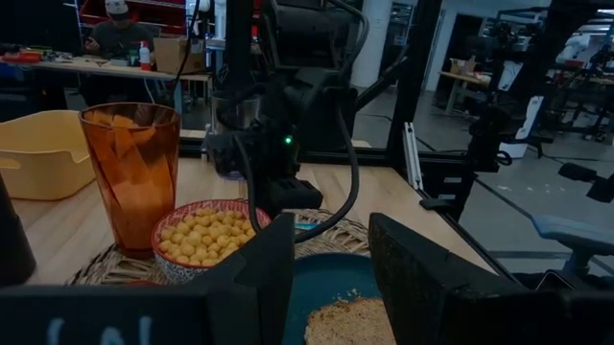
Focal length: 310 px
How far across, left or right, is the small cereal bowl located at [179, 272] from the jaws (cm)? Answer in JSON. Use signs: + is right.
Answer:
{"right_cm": -12.1}
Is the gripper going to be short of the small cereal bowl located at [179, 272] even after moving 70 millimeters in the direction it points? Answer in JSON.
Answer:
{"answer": true}
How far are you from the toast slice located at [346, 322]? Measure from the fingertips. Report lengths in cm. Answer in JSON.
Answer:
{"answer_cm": 20.3}
